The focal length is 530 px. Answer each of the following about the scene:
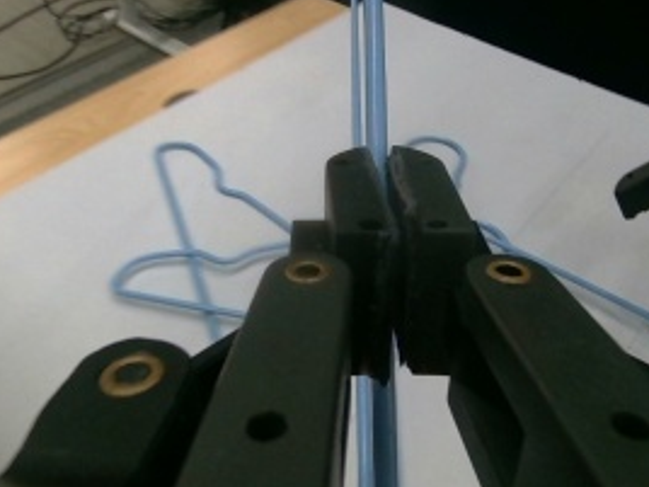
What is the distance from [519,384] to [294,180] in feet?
1.110

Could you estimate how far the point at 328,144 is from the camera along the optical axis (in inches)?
16.56

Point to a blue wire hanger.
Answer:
(366,95)

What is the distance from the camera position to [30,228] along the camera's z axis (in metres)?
0.361

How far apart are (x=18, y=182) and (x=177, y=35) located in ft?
5.267

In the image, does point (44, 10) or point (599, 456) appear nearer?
point (599, 456)

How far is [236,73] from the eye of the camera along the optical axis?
0.492 meters

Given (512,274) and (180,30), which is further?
(180,30)

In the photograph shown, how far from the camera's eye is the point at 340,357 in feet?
0.208

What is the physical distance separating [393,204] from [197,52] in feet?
1.692

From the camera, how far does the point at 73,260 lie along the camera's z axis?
0.342m

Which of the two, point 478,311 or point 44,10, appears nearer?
point 478,311

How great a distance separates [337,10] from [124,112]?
0.288 metres

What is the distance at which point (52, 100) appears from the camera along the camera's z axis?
1.612 metres

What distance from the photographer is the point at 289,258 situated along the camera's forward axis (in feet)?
0.276

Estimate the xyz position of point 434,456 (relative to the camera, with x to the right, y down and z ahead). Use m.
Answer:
(0.054, 0.105, 0.256)

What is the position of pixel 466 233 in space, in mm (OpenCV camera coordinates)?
(23, -2, 85)

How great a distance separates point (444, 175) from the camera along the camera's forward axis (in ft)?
0.342
